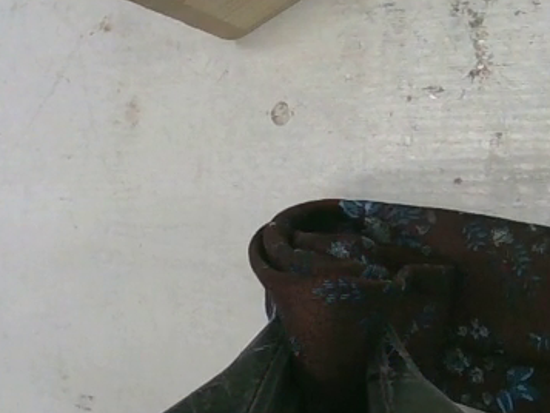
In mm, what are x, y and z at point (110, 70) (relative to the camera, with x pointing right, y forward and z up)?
(-55, 241, 46)

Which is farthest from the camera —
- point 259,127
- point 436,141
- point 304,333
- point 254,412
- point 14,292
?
point 14,292

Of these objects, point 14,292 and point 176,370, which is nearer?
point 176,370

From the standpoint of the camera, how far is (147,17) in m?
0.232

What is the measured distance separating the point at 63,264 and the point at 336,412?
0.161 metres

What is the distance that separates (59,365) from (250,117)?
120mm

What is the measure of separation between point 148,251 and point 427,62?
4.39 inches

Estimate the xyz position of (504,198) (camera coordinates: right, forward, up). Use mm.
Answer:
(59, 167, 2)

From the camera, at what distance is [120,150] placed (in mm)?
237

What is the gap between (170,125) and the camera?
0.226 m

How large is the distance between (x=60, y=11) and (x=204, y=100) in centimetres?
7.3

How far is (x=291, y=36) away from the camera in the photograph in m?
0.202

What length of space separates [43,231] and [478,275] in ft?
0.543

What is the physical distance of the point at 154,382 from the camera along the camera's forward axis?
8.98 inches

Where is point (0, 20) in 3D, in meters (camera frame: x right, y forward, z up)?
(-0.102, 0.270, 0.069)

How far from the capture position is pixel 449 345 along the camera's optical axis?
0.552 feet

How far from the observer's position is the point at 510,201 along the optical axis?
16.6 cm

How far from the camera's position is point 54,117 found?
0.835 feet

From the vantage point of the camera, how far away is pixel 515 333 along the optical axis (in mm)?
157

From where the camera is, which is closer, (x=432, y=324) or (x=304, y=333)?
(x=304, y=333)

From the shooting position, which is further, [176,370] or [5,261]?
[5,261]

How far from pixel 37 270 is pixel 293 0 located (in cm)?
13.8

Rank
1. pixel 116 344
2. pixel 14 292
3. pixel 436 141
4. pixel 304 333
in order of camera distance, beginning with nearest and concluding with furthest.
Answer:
pixel 304 333
pixel 436 141
pixel 116 344
pixel 14 292
